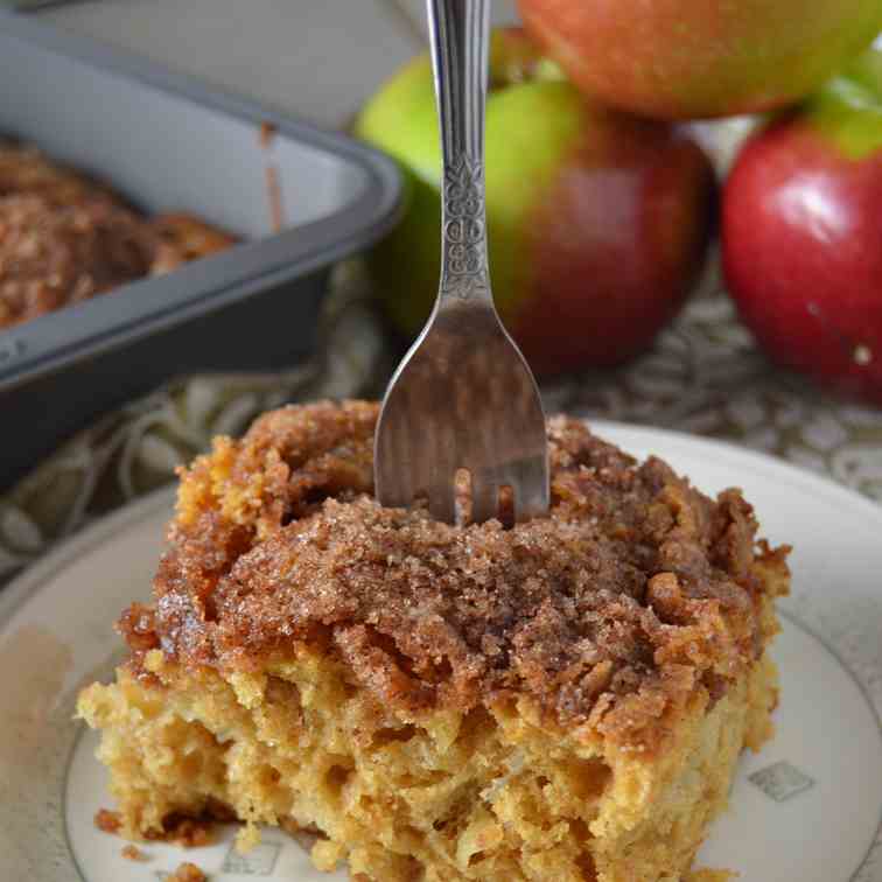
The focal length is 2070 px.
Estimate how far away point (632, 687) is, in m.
0.29
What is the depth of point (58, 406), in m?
0.37
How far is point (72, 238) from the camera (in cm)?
41.5
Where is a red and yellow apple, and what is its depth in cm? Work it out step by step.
Location: (548, 211)
Endpoints: (363, 110), (688, 288)
Apparent size = √((688 - 363)² + (288 - 110)²) = 371 px
Actual size ≈ 7.6 cm
Distance from the camera = focal length · actual size / apparent size = 2070 · 7.6 / 371 = 42.4 cm
